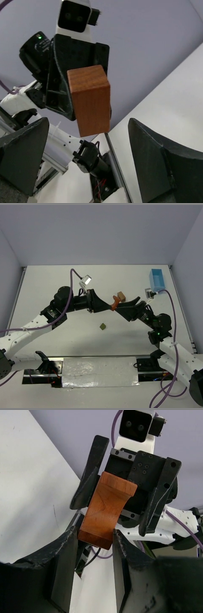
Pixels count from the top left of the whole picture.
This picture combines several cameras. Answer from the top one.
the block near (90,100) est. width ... 3.0 cm.
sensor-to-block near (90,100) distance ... 13.3 cm.
